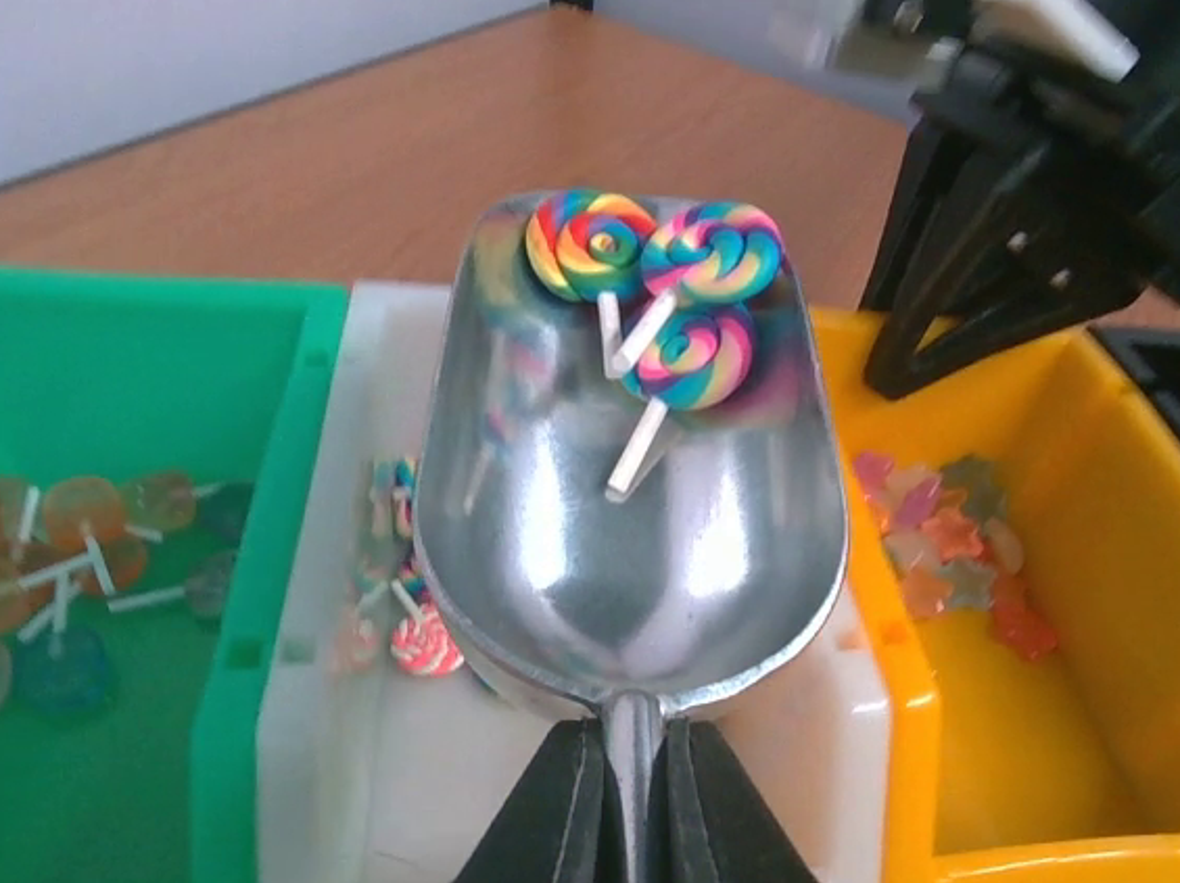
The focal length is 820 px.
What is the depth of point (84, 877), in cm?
18.9
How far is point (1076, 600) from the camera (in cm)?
26.5
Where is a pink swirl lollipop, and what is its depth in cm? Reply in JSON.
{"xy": [692, 368], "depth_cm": 13.1}
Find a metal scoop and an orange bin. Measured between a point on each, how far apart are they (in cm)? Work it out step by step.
Metal scoop: pixel (635, 612), depth: about 11.6 cm
Orange bin: pixel (1101, 800), depth: about 23.7 cm
Difference across the image: about 15.7 cm
Depth difference = 23.7 - 11.6 = 12.1 cm
Straight-line distance = sqrt(difference across the image^2 + depth difference^2) = sqrt(15.7^2 + 12.1^2) = 19.8 cm
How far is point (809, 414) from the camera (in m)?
0.12
